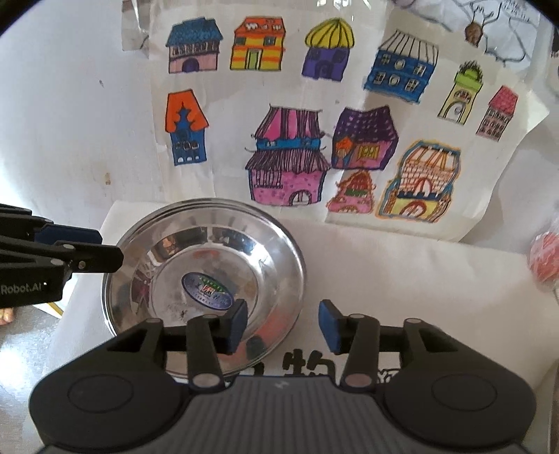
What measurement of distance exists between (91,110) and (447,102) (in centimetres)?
34.8

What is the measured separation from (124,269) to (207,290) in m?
0.069

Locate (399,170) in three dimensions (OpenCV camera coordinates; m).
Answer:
(0.114, -0.071, 0.229)

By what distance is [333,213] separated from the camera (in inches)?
10.85

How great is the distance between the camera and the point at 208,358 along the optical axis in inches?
2.55

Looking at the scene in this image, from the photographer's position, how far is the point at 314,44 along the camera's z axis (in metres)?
0.152

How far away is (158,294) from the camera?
0.571 feet

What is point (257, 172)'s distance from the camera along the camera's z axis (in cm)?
24.8

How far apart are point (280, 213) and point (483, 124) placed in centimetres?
24.1

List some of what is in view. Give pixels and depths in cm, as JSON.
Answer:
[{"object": "white mat", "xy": [384, 272], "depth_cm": 24.4}]

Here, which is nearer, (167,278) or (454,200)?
(167,278)

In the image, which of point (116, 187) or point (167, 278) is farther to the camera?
point (116, 187)

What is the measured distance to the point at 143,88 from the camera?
179mm

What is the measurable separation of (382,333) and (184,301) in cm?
14.2

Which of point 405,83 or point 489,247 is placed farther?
point 489,247

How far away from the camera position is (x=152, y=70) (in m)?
0.166

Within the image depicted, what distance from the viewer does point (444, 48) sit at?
134 mm

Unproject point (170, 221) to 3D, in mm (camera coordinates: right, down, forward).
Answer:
(-91, -17, 194)
